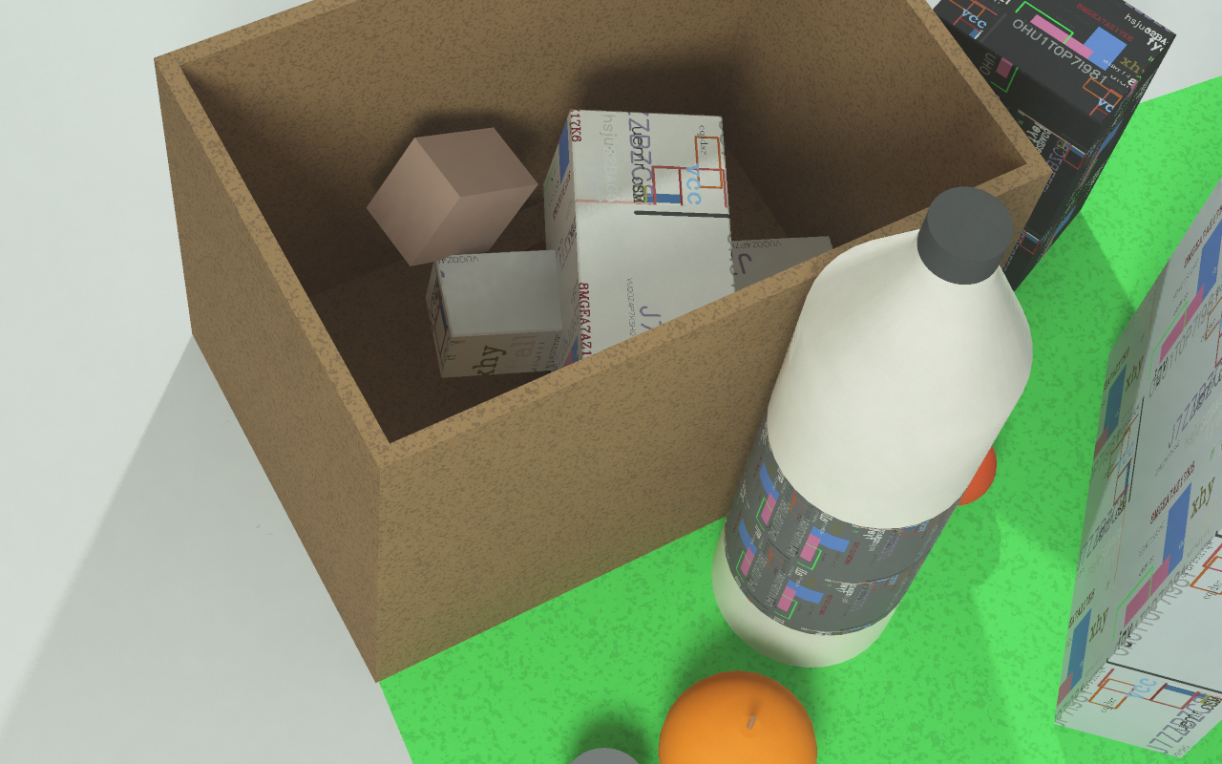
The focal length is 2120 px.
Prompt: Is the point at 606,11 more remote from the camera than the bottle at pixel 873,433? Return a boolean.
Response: True

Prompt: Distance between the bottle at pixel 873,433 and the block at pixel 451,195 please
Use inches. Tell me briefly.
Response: approx 9.2 inches

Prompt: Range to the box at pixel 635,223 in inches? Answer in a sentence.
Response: It's roughly 36.2 inches from the lens.

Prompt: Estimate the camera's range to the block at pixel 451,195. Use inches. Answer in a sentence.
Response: The camera is 35.9 inches from the block at pixel 451,195.

